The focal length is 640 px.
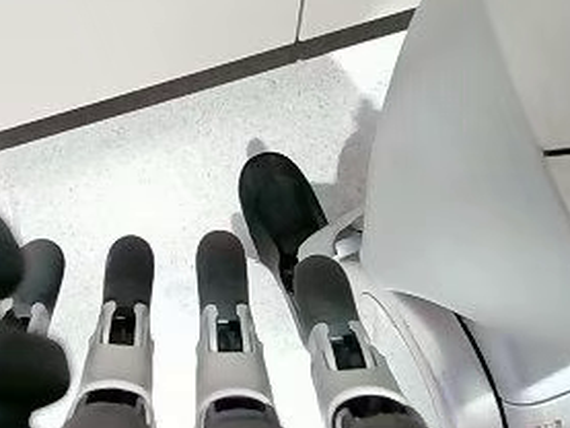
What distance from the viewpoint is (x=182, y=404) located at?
506mm

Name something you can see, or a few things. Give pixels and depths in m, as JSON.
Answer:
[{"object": "speckled floor", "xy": [157, 169], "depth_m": 0.528}]

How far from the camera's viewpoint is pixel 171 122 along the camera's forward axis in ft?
1.763

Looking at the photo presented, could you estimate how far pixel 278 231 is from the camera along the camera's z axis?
0.518m

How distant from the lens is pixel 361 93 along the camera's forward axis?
1.843 ft

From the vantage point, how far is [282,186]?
1.744 feet

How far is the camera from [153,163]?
52.9 centimetres

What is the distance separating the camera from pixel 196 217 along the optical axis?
0.526 metres

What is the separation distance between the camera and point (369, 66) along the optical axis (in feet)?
1.855
